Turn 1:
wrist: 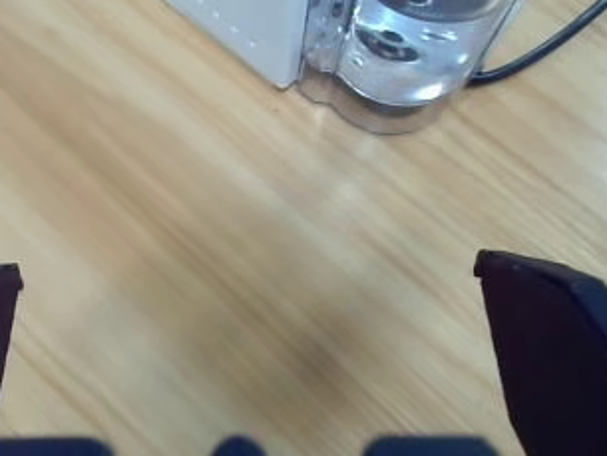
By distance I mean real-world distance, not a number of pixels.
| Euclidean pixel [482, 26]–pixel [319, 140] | 3 inches |
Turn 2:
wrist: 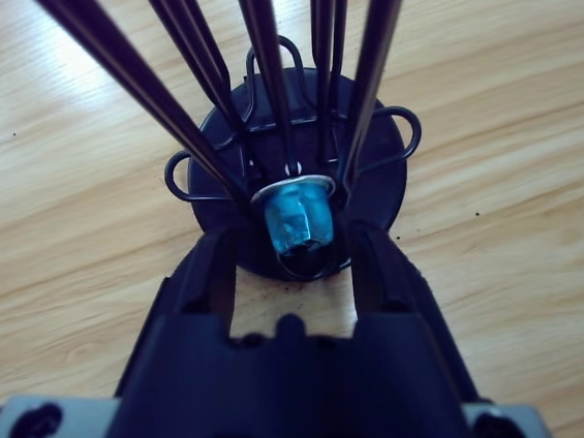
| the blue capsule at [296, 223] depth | 5 inches |
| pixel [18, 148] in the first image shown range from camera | 11 inches |
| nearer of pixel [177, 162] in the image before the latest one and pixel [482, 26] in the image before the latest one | Pixel [482, 26] in the image before the latest one |
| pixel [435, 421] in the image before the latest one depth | 10 inches |
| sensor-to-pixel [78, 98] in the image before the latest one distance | 12 inches |
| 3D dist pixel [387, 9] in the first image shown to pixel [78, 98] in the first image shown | 6 inches |
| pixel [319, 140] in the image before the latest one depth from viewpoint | 12 inches |
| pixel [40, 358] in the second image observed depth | 6 inches |
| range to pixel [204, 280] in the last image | 3 inches |
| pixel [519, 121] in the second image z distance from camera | 6 inches |
